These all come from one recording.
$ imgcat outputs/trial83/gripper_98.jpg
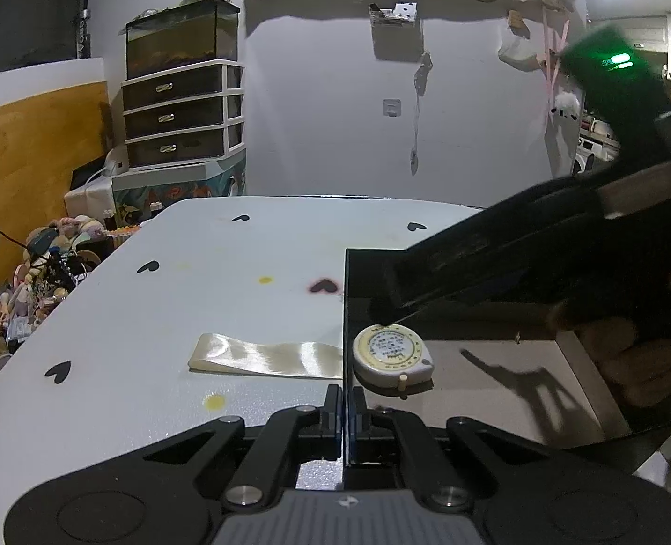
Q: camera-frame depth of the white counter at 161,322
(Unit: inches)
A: 11.4 inches or so.
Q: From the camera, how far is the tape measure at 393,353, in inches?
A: 9.2 inches or so.
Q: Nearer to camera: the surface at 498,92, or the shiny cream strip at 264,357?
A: The shiny cream strip at 264,357, by the look of it.
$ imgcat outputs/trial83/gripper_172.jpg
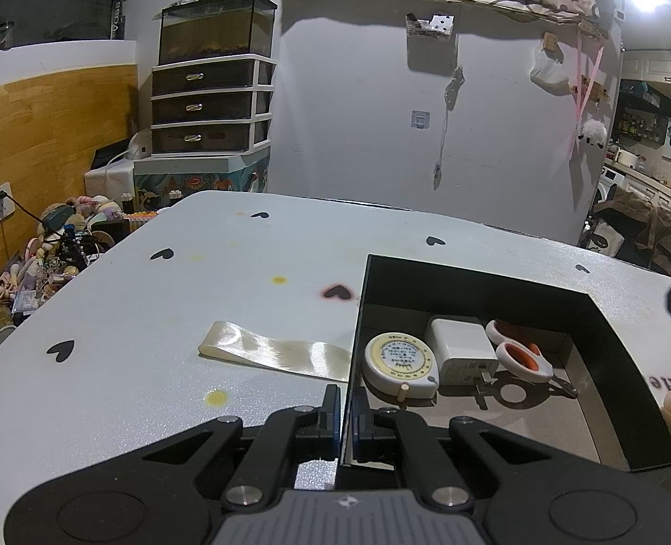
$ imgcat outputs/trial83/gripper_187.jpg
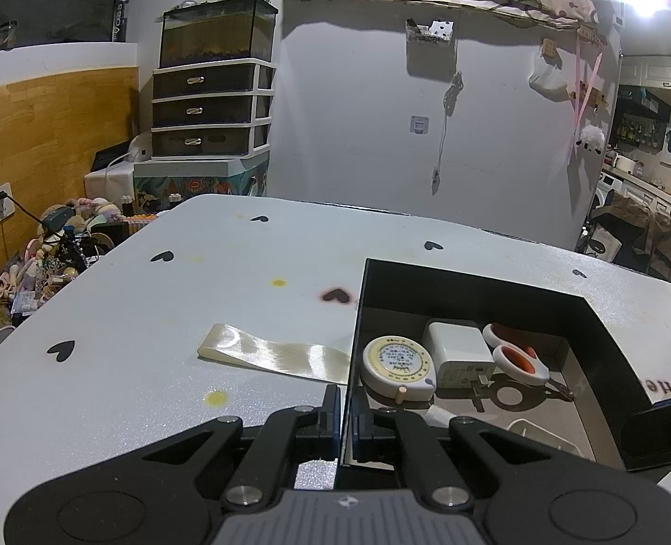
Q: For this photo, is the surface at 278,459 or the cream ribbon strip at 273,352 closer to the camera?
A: The surface at 278,459 sits closer.
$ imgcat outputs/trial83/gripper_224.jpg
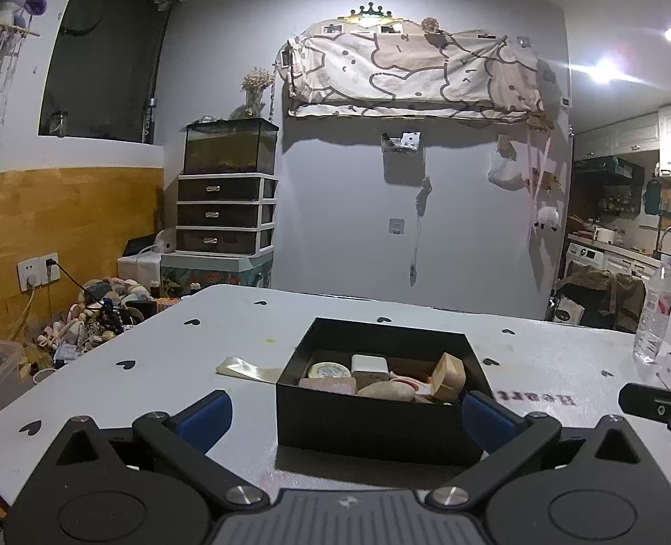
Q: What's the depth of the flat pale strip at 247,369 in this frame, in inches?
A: Approximately 17.0 inches.
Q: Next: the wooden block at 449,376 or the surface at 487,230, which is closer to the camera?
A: It's the wooden block at 449,376.
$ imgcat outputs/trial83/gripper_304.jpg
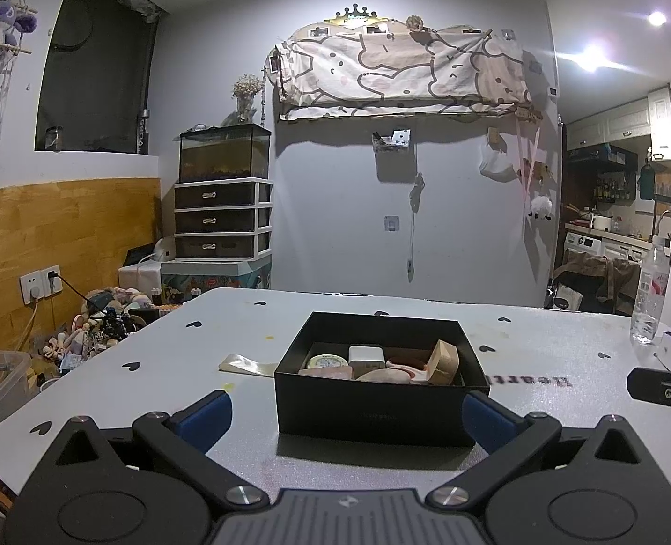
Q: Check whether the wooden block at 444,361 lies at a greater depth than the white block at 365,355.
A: No
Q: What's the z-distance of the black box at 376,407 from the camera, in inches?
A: I'd say 11.5 inches.
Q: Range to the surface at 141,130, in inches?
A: It's 51.5 inches away.
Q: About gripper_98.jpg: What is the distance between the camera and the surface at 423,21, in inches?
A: I'd estimate 32.9 inches.
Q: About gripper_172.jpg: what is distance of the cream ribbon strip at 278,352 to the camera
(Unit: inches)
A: The cream ribbon strip at 278,352 sits about 10.2 inches away.
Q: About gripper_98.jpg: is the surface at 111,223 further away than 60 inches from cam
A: No
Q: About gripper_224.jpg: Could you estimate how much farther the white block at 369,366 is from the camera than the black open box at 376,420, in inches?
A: 5.2 inches more distance.
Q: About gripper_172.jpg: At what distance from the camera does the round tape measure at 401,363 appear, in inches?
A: That's 9.1 inches.
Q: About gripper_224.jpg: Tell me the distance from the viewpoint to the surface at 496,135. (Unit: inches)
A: Around 44.6 inches.
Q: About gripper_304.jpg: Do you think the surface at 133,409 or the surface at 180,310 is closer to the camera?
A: Should be the surface at 133,409.
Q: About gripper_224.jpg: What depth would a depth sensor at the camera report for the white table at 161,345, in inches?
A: Close to 18.7 inches.
